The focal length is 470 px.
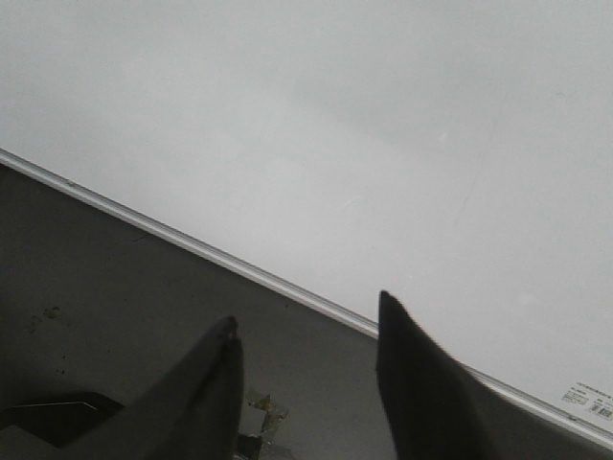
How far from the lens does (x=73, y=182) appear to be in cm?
48.2

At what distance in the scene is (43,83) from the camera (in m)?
0.433

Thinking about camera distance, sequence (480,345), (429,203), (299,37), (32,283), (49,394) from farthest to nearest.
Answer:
(32,283)
(49,394)
(480,345)
(429,203)
(299,37)

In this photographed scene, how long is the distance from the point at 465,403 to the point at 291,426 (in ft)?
3.451

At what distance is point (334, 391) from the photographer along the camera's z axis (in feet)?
3.520

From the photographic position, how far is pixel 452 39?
0.997ft

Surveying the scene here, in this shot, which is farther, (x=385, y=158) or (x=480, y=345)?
(x=480, y=345)

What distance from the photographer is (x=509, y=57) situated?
29.8 cm

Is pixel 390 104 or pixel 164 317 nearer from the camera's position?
pixel 390 104

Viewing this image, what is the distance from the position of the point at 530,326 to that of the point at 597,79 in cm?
20.3

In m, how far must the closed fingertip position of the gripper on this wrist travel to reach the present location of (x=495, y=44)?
0.257

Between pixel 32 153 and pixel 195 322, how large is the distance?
0.706 meters

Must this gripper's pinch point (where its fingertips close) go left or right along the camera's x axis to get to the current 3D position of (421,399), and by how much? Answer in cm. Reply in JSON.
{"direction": "right", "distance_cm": 1.7}

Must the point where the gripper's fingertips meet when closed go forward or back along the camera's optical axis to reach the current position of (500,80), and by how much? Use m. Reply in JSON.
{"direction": "forward", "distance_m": 0.190}

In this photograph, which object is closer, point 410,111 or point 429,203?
point 410,111

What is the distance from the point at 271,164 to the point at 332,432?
824 mm

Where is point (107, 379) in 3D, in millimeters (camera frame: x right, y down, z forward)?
(-431, 354, 1047)

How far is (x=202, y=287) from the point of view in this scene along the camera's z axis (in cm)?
114.9

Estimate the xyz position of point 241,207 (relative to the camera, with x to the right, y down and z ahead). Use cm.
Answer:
(-5.6, -1.1, 43.0)

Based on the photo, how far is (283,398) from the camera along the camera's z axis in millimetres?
1058

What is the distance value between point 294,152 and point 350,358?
82.3 centimetres

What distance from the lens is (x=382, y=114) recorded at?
343 mm

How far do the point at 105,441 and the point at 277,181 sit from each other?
0.345m

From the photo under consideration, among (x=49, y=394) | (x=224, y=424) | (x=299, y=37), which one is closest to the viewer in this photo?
(x=224, y=424)

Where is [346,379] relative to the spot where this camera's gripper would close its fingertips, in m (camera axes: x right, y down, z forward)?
(0.094, 0.336, 0.968)

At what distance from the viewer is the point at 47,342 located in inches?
42.09

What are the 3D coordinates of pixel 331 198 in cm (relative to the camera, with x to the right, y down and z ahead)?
(2.4, -1.7, 39.5)
